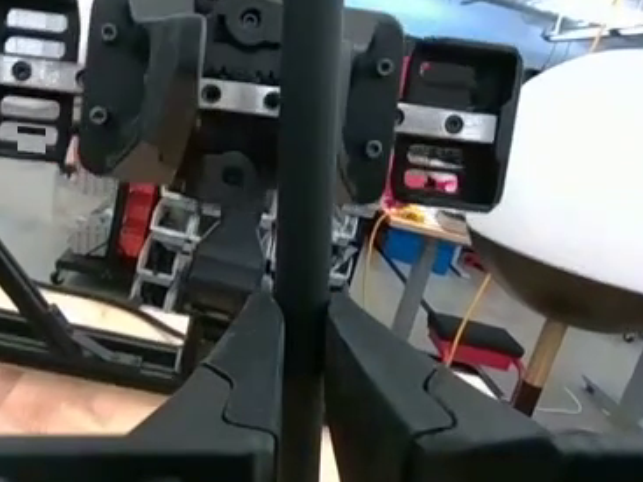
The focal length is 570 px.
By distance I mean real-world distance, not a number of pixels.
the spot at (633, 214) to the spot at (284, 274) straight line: 33.0 cm
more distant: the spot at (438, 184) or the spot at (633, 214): the spot at (633, 214)
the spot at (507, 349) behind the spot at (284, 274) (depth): 230.9 cm
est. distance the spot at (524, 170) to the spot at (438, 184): 21.6 cm
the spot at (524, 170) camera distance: 39.5 cm
